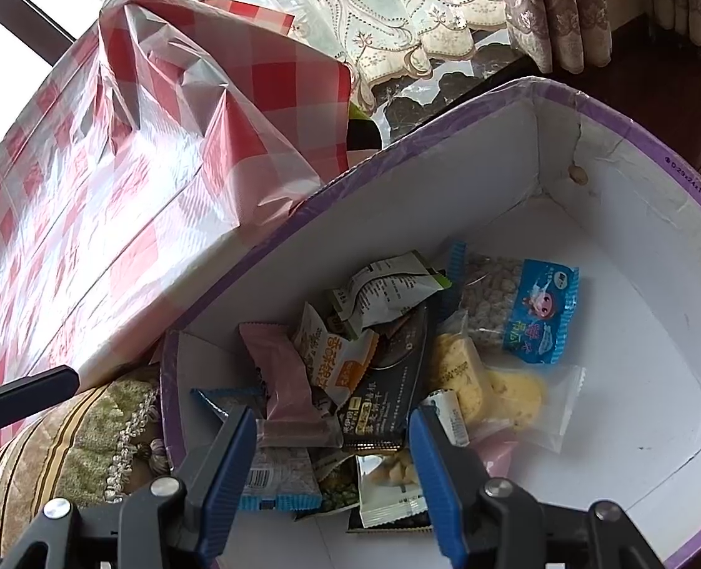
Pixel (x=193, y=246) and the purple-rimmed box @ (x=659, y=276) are 0.295 meters apart.
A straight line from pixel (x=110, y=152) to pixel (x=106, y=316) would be 0.286 meters long.
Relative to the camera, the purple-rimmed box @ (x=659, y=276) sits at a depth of 0.190 meters.
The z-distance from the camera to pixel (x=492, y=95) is 0.205 meters.
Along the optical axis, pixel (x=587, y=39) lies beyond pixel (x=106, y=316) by 0.482 meters.
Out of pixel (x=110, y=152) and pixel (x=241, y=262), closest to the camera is pixel (x=241, y=262).
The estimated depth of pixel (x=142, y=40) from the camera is 0.248 meters.
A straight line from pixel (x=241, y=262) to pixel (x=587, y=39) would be 1.062 meters long.
